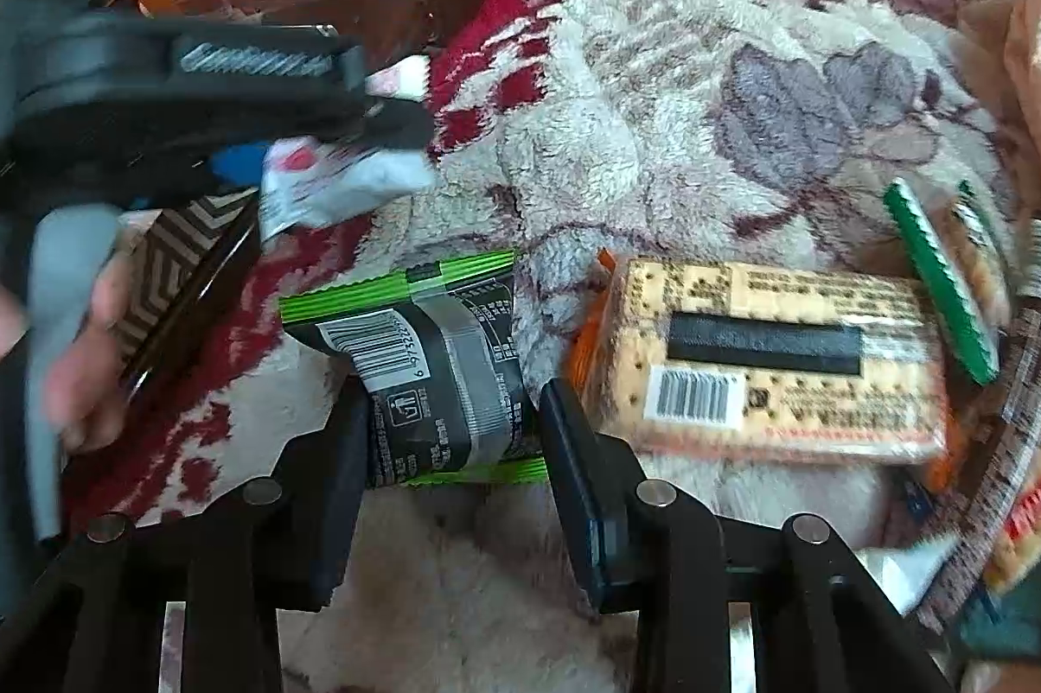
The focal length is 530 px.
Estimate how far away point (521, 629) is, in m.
0.13
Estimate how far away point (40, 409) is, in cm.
9.3
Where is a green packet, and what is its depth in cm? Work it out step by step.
Position in the image: (425, 336)
Edges: (396, 272), (421, 477)
Apparent size = sqrt((421 - 396)^2 + (477 - 272)^2) = 207 px
True size: about 4.7 cm
Distance = focal length * true size / apparent size = 530 * 4.7 / 207 = 12.0 cm
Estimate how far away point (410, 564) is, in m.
0.15
